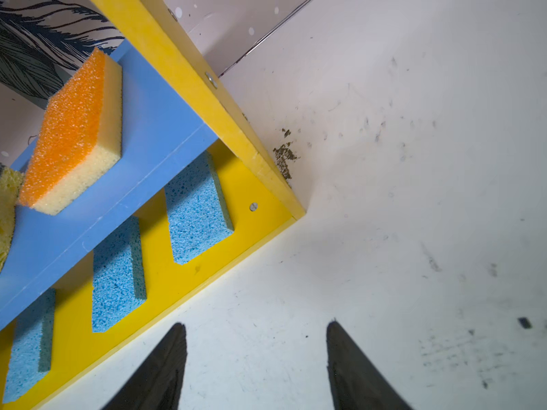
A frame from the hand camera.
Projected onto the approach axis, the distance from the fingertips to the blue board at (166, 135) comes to 2.7 in.
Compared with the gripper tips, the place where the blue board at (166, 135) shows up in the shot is higher.
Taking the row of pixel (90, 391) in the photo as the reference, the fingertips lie above it.
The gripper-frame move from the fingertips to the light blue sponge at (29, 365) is 12.0 in left, 9.3 in down and 5.0 in forward.
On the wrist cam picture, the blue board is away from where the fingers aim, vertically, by 2.4 in up.
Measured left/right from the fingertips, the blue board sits 1.9 in left.
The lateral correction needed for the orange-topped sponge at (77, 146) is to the left.
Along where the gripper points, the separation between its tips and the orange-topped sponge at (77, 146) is 2.7 in.
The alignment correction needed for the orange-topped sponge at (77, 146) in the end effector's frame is 3.9 in left and 2.2 in up.
